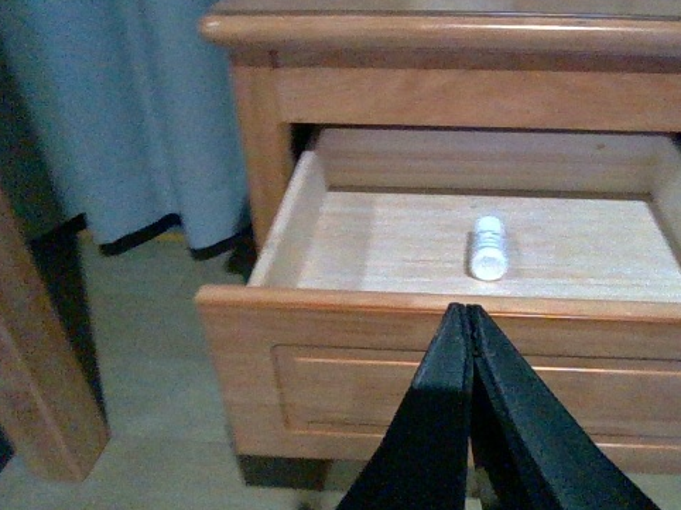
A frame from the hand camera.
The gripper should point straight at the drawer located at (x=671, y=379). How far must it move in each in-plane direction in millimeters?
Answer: Right: 140 mm, down: 174 mm.
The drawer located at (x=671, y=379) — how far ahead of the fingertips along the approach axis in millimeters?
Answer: Roughly 149 mm.
